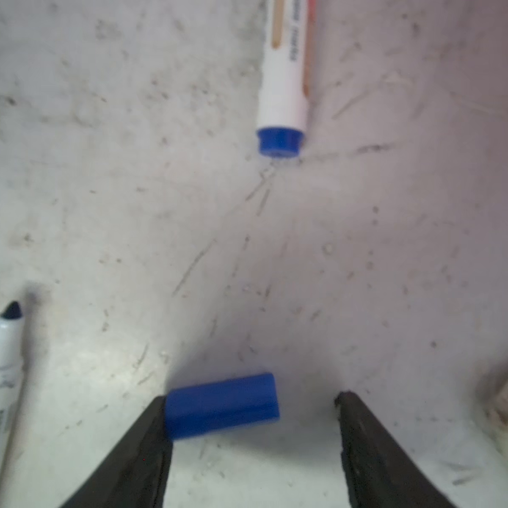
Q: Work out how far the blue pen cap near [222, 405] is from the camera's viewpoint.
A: I'd estimate 0.086 metres.
